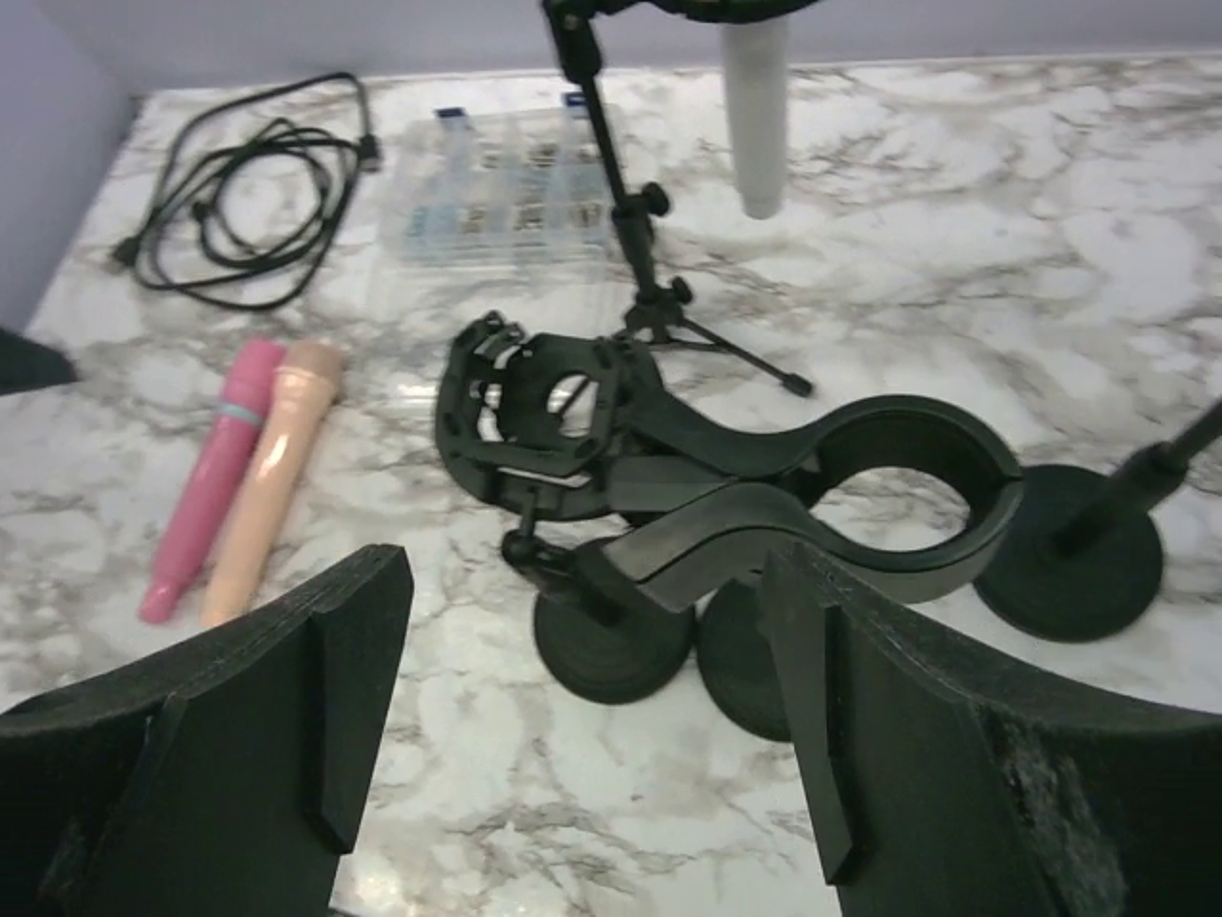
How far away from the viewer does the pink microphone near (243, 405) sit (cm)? 59.3 centimetres
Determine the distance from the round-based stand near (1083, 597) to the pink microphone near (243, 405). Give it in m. 0.603 metres
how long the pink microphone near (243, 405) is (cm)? 23.1 centimetres
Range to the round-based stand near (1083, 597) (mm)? 430 millimetres
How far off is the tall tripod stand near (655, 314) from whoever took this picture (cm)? 50.8 centimetres
